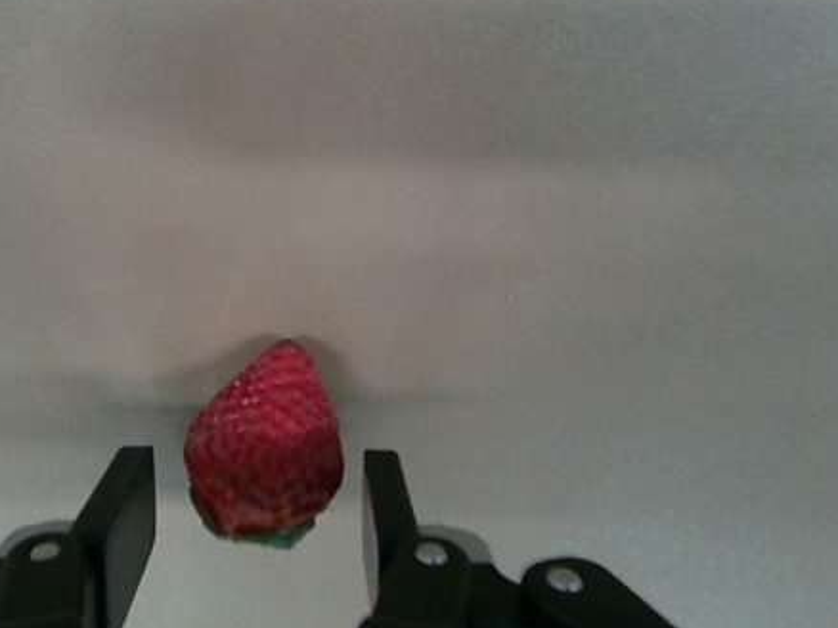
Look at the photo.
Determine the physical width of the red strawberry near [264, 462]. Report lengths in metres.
around 0.031 metres
